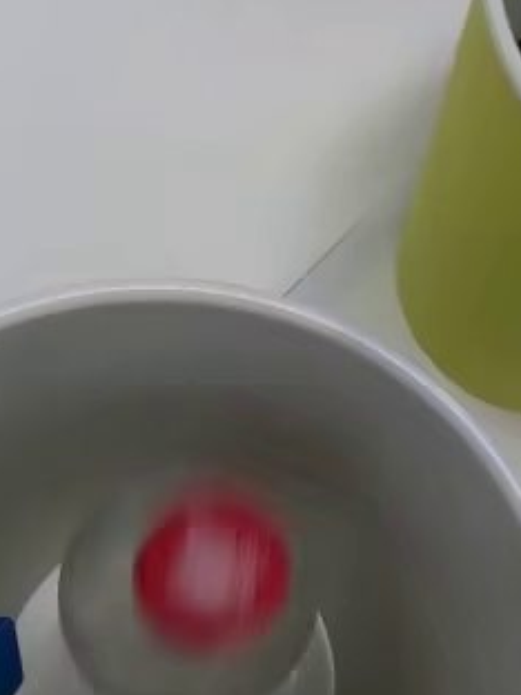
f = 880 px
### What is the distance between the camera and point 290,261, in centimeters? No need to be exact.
I'd estimate 47 centimeters.

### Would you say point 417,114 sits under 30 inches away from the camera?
Yes.

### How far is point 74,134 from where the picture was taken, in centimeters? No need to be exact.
It's about 49 centimeters away.

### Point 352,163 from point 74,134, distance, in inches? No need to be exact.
Around 6 inches.

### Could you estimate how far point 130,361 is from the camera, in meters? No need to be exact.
It's about 0.25 meters away.

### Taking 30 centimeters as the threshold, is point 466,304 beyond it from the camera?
Yes.

